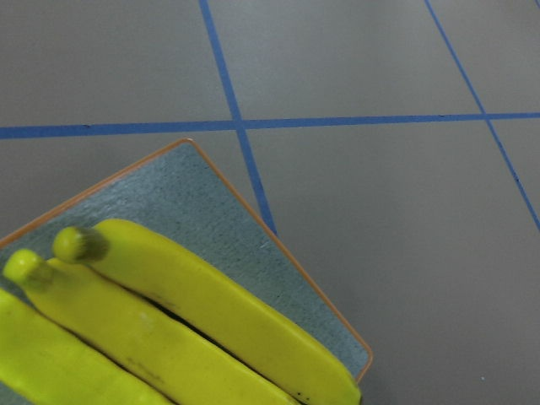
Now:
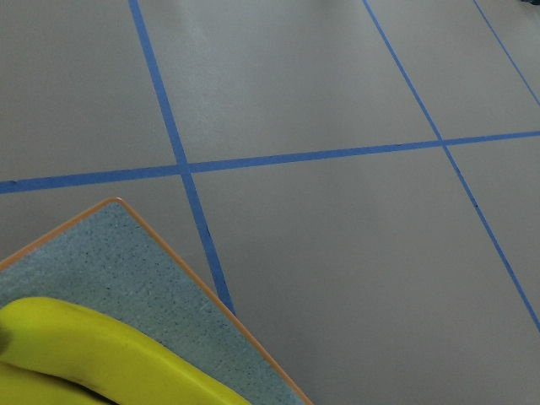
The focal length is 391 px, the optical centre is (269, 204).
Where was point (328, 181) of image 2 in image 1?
[373, 146]
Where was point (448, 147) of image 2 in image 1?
[491, 121]
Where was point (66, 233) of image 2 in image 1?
[143, 168]
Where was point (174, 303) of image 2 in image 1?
[237, 240]
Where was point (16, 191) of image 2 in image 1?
[90, 135]
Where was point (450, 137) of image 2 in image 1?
[494, 112]
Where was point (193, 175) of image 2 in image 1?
[247, 131]
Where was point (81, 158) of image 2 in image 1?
[146, 108]
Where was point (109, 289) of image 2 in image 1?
[179, 223]
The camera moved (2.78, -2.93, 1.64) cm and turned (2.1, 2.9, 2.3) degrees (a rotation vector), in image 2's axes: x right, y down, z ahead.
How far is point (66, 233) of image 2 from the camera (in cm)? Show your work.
In image 1: (143, 168)
Lens distortion: small
Without the rotation = (143, 168) rotated by (-2.1, -2.9, -2.3) degrees = (120, 187)
Disparity in x = 120 − 66 = 54 px
Pixels from centre = 120 − 269 = -149 px
Depth = (focal length × move right − pixels from centre × move ahead) / disparity = (391 × 2.78 − (-149) × 1.64) / 54 = (1086.98 − (-244.36)) / 54 = 1331.34 / 54 = 24.7 cm
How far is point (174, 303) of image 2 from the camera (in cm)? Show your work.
In image 1: (237, 240)
Lens distortion: small
Without the rotation = (237, 240) rotated by (-2.1, -2.9, -2.3) degrees = (219, 256)
Disparity in y = 256 − 303 = -47 px
Pixels from centre = 256 − 204 = 52 px
Depth = (focal length × move down − pixels from centre × move ahead) / disparity = (391 × (-2.93) − 52 × 1.64) / (-47) = (-1145.63 − 85.28) / (-47) = -1230.91 / (-47) = 26.2 cm
